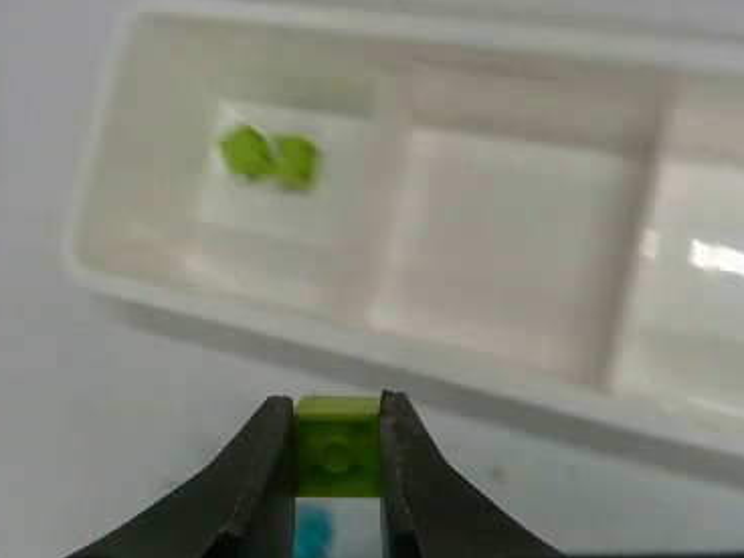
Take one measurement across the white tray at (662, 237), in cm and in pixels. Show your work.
Actual size: about 9.9 cm
Edge pixels: (529, 402), (615, 32)
Apparent size = sqrt((615 - 529)^2 + (402 - 32)^2) = 380 px
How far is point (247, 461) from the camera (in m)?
0.108
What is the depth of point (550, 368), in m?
0.263
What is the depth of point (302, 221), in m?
0.296
